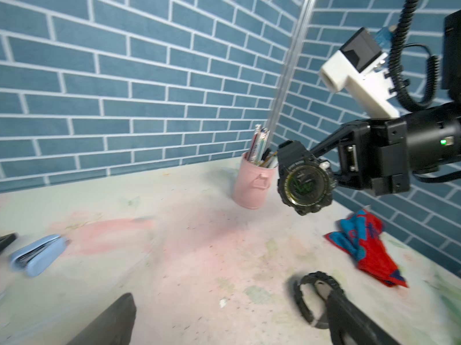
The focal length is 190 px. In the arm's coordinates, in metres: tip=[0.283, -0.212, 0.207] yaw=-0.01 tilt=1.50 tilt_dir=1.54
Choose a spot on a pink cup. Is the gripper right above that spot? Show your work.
Pink cup: at (251, 185)
Spot straight below the gripper: below the picture
Offset right in the picture ≈ 0.085 m
Offset up in the picture ≈ 0.346 m
Picture right, in the arm's axes = (cos(yaw), sin(yaw)) = (cos(-0.01), sin(-0.01)) = (1.000, -0.010)
Picture up, in the arm's axes = (-sin(yaw), cos(yaw)) = (0.010, 1.000)
Move = offset right × picture right + offset up × picture up = 0.085 × (1.000, -0.010) + 0.346 × (0.010, 1.000) = (0.088, 0.345) m
Goal = tip + move = (0.283, -0.212) + (0.088, 0.345) = (0.371, 0.133) m
Length of the move = √(0.088² + 0.345²) = 0.356 m
Lined up (within 0.02 m)? 0.356 ≥ 0.02, so no
